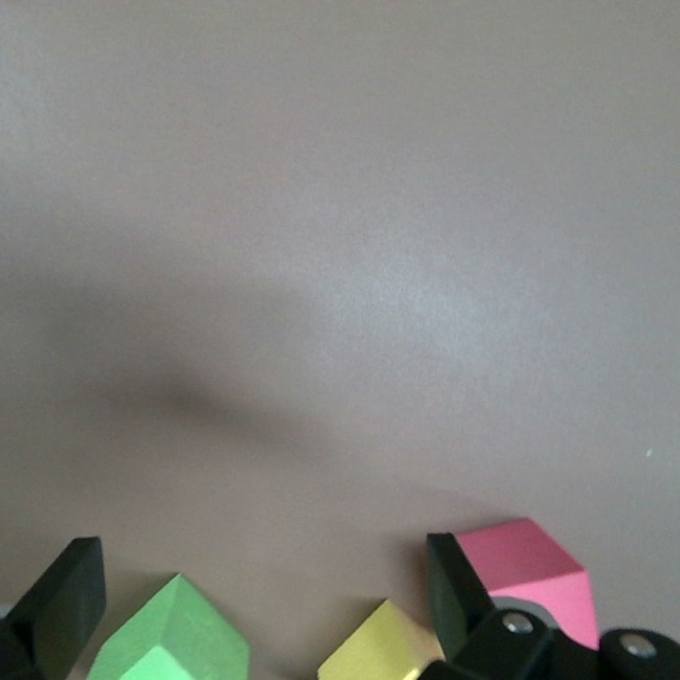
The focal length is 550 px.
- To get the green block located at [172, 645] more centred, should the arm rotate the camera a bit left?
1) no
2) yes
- 2) yes
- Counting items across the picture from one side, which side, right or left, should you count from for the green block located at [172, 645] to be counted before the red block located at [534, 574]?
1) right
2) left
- 2) left
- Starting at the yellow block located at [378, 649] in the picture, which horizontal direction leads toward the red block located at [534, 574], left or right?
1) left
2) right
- 2) right
